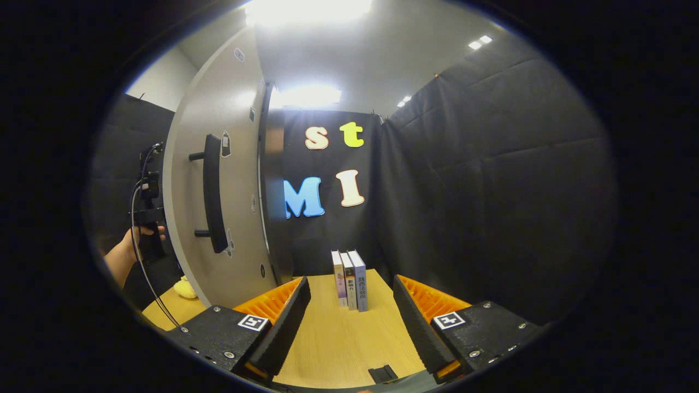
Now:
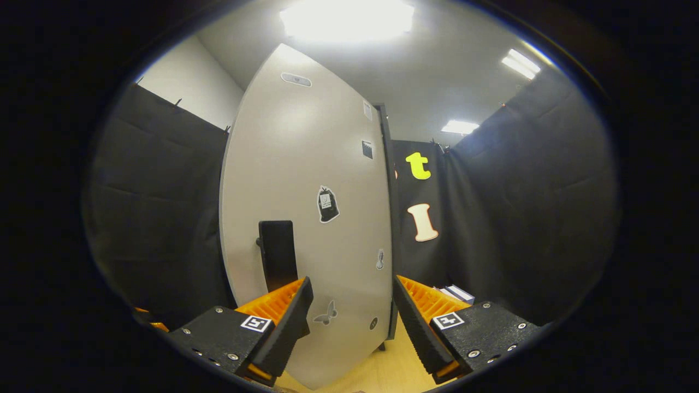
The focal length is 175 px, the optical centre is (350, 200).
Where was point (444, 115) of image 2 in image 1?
[402, 92]
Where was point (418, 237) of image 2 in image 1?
[344, 202]
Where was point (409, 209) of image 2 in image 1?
[337, 175]
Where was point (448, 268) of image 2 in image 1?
[377, 236]
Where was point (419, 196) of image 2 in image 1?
[349, 163]
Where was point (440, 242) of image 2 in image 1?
[367, 208]
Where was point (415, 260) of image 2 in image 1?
[341, 225]
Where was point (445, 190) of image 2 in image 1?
[378, 158]
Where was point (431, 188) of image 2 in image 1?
[363, 156]
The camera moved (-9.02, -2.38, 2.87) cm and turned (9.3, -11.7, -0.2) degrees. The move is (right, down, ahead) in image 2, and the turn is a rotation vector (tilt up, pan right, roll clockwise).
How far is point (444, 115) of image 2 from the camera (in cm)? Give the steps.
Same point in image 1: (402, 92)
Lens distortion: too large to triangulate
Depth ≈ 97.4 cm
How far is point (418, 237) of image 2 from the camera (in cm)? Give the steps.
Same point in image 1: (344, 202)
Lens distortion: too large to triangulate
Depth ≈ 38.9 cm
